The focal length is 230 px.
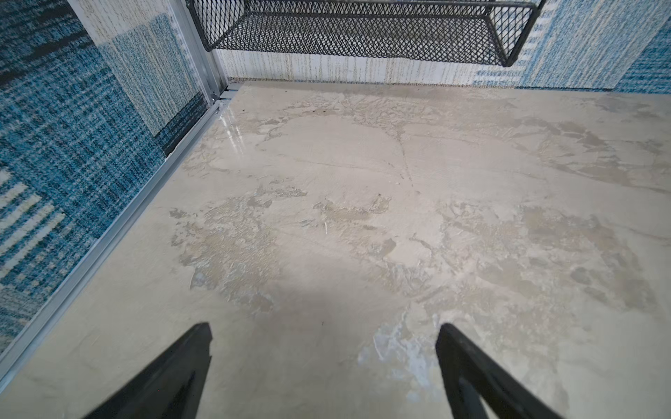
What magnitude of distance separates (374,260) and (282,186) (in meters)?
0.12

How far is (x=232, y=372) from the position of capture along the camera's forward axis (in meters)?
0.15

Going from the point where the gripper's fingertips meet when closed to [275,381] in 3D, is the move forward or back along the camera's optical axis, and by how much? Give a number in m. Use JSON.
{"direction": "forward", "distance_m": 0.050}

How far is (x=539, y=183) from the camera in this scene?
0.23 meters

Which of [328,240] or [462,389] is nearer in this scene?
[462,389]

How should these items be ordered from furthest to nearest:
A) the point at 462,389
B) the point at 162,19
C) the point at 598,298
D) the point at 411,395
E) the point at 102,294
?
the point at 162,19
the point at 102,294
the point at 598,298
the point at 411,395
the point at 462,389

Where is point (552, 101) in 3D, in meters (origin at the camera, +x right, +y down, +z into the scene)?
(0.313, -0.128, 0.318)

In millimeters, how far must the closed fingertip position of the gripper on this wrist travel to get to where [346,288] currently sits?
86

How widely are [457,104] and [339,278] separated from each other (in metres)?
0.29

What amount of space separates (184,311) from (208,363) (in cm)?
10.3

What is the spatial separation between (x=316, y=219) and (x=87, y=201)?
0.26 metres

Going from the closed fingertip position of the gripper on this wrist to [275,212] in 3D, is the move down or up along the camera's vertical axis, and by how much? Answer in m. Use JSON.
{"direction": "up", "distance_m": 0.042}

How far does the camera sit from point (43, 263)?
231 millimetres

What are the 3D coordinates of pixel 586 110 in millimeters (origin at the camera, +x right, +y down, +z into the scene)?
(340, -110, 302)

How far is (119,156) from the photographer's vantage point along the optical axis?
0.29m

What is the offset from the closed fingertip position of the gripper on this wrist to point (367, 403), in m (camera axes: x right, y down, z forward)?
(0.027, 0.058, 0.042)

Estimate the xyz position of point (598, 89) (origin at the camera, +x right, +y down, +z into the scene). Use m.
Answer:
(0.413, -0.157, 0.350)

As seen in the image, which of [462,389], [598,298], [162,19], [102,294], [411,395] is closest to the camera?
[462,389]

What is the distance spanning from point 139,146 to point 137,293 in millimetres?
220

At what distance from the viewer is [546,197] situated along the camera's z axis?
21.9 cm

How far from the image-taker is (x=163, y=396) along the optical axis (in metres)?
0.07

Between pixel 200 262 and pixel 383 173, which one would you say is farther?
pixel 383 173

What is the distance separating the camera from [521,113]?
305mm

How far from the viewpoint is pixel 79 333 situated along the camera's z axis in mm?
168

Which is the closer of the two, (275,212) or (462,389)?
(462,389)

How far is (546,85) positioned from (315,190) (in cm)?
40.4

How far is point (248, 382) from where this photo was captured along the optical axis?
145 millimetres
